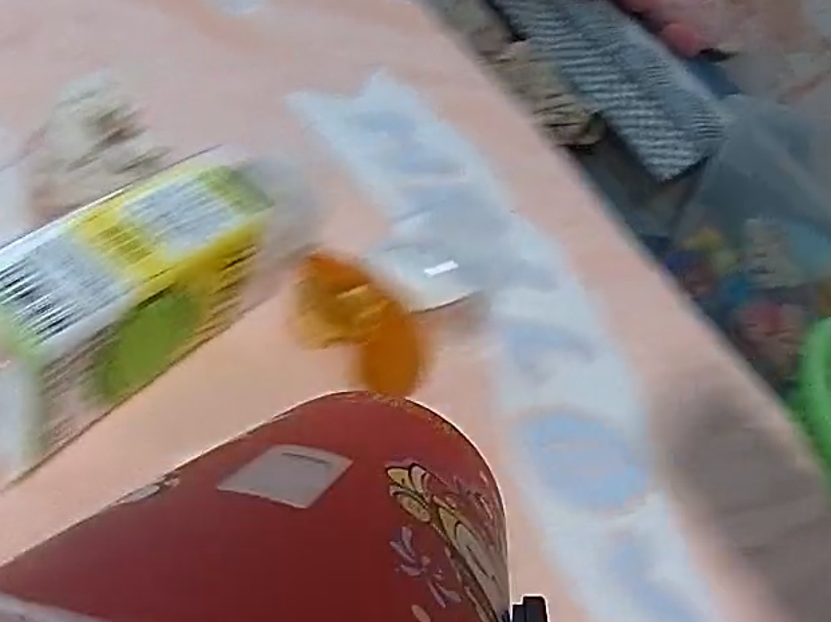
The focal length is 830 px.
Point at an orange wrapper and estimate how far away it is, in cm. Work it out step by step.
Location: (355, 328)
Endpoints: (296, 265), (422, 379)
Size in the image = √((422 − 296)² + (379 − 265)²) = 170 px
Actual size ≈ 6.2 cm
Depth = focal length × actual size / size in the image = 830 × 6.2 / 170 = 30.3 cm
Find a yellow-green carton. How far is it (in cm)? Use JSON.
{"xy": [123, 294], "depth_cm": 20.8}
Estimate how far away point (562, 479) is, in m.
0.310
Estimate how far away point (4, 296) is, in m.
0.185
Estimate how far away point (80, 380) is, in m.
0.208
